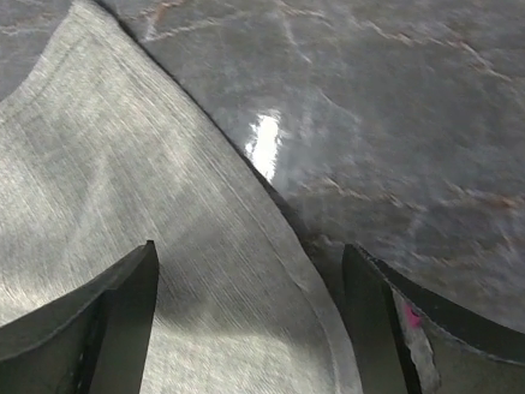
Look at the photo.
Query: Is the cloth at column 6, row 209 less than 20 cm away from the gripper tips or not? True or false?
Result: true
